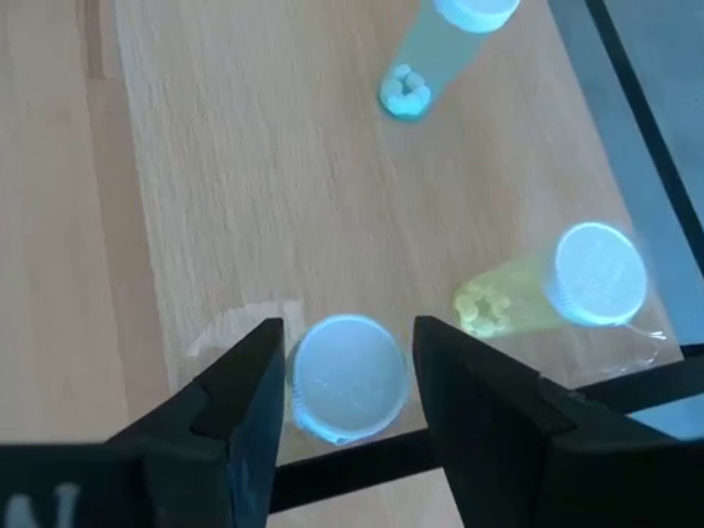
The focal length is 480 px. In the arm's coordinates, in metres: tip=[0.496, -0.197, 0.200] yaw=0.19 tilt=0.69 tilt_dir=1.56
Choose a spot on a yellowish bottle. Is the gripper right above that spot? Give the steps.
Yellowish bottle: at (346, 376)
Spot straight below the gripper: (348, 341)
Offset right in the picture ≈ -0.002 m
Offset up in the picture ≈ -0.009 m
Picture right, in the arm's axes = (cos(yaw), sin(yaw)) = (cos(0.19), sin(0.19)) = (0.982, 0.189)
Picture up, in the arm's axes = (-sin(yaw), cos(yaw)) = (-0.189, 0.982)
Move = offset right × picture right + offset up × picture up = -0.002 × (0.982, 0.189) + (-0.009) × (-0.189, 0.982) = (0.000, -0.009) m
New position = tip + move = (0.496, -0.197) + (0.000, -0.009) = (0.496, -0.206) m
Distance to move = √(0.000² + (-0.009)²) = 0.009 m
Lined up (within 0.02 m)? 0.009 < 0.02, so yes
